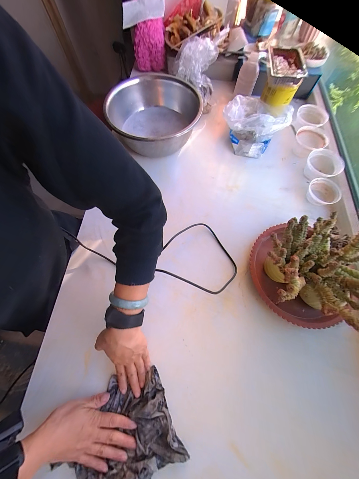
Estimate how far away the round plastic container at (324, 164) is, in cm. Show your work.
Edges: (304, 165), (344, 165)
True size ≈ 12.1 cm
Size in pixels = 344 − 304 = 40 px
Focal length ≈ 170 px
Depth = focal length × true size ÷ size in pixels = 170 × 12.1 ÷ 40 = 51.4 cm
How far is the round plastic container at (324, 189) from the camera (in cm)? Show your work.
Edges: (306, 193), (341, 193)
True size ≈ 10.3 cm
Size in pixels = 341 − 306 = 35 px
Depth = focal length × true size ÷ size in pixels = 170 × 10.3 ÷ 35 = 50.0 cm
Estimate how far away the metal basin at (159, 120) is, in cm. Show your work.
Edges: (102, 110), (203, 110)
True size ≈ 32.0 cm
Size in pixels = 203 − 102 = 101 px
Depth = focal length × true size ÷ size in pixels = 170 × 32.0 ÷ 101 = 53.9 cm
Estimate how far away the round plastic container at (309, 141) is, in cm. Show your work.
Edges: (294, 141), (329, 141)
True size ≈ 11.2 cm
Size in pixels = 329 − 294 = 35 px
Depth = focal length × true size ÷ size in pixels = 170 × 11.2 ÷ 35 = 54.4 cm
